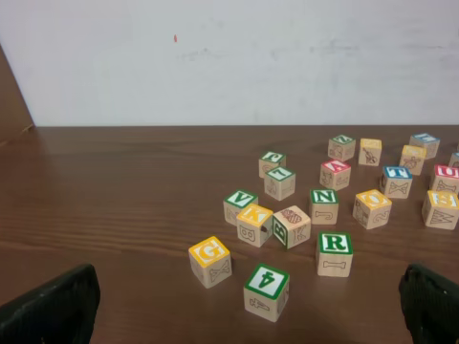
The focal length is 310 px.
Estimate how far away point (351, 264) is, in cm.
31.0
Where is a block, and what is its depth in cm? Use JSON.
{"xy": [266, 288], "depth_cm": 25.6}
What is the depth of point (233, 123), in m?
0.633
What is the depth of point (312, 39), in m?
0.534
